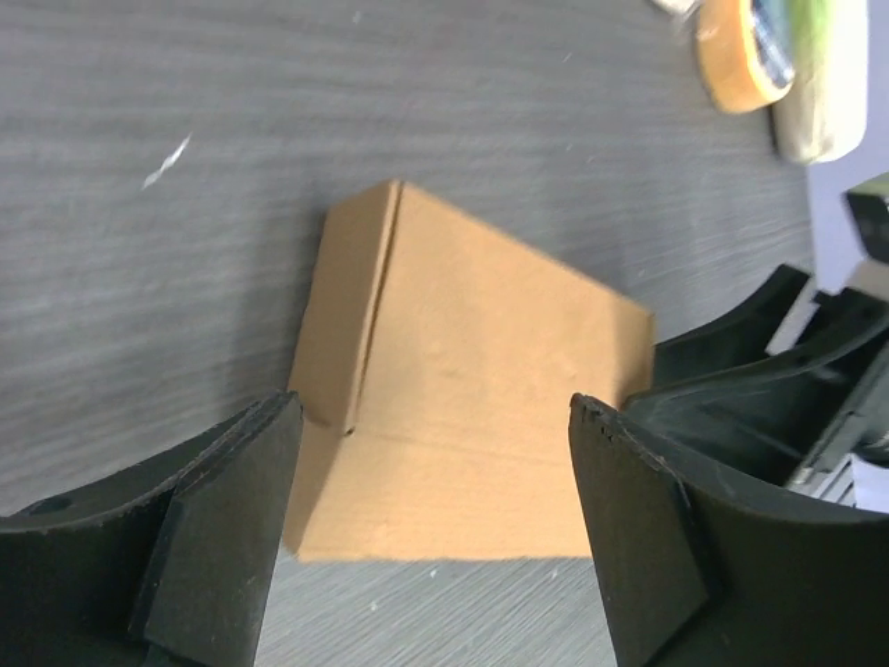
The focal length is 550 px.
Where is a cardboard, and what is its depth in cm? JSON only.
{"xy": [449, 346], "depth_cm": 20.8}
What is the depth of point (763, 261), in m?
0.53
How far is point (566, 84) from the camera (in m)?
0.34
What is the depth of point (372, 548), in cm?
19.6
